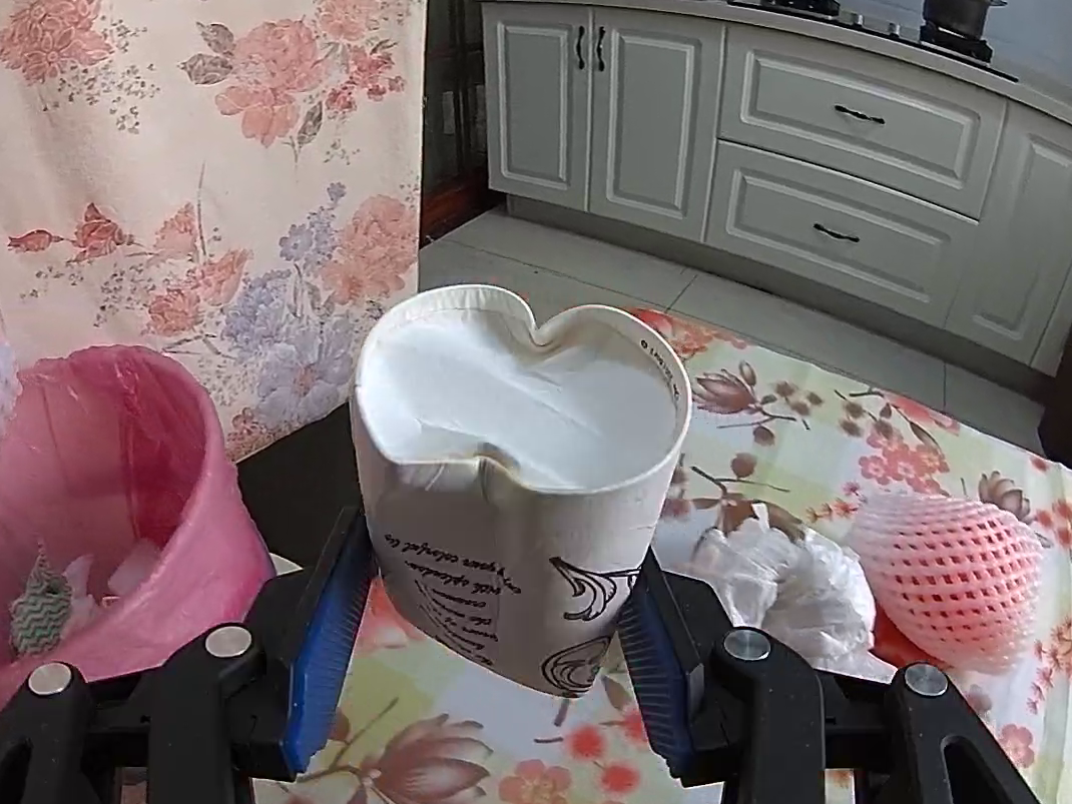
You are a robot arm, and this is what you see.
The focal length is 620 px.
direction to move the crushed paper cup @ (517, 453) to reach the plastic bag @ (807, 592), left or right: right
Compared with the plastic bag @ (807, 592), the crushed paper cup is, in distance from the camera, closer.
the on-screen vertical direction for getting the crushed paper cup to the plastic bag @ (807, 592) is down
